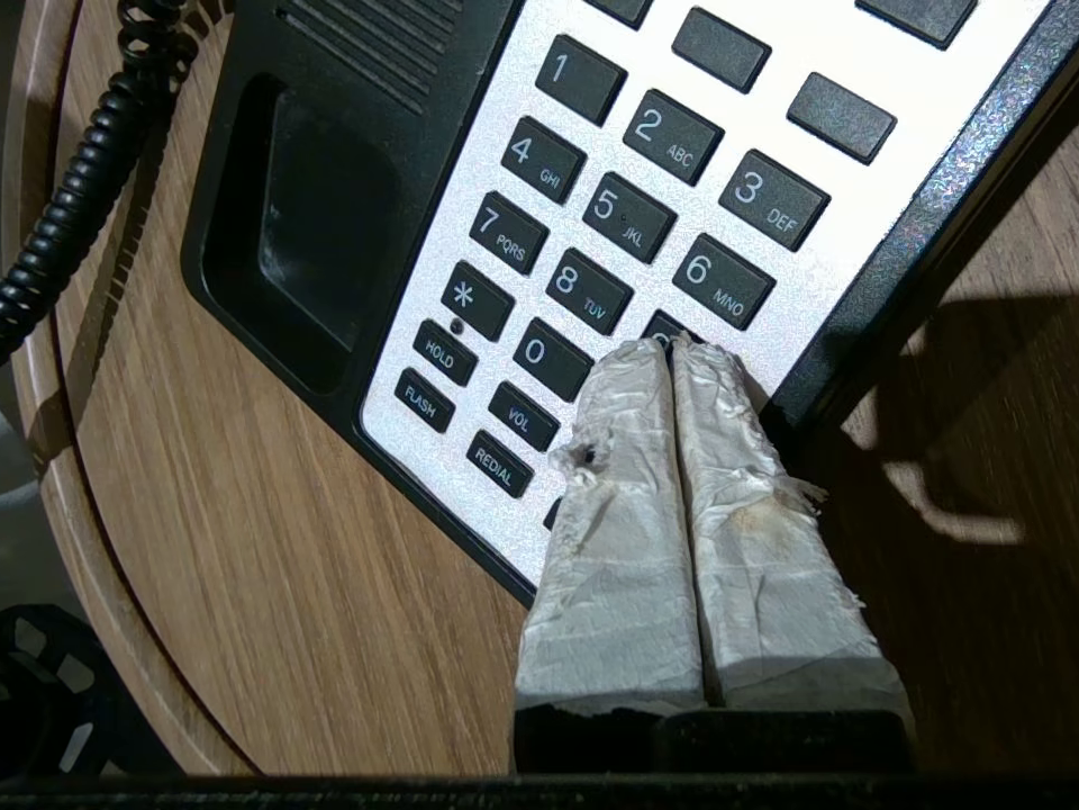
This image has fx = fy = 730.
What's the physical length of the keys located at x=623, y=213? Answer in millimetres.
14 mm.
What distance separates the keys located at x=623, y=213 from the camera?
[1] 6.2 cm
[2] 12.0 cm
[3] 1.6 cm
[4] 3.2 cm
2
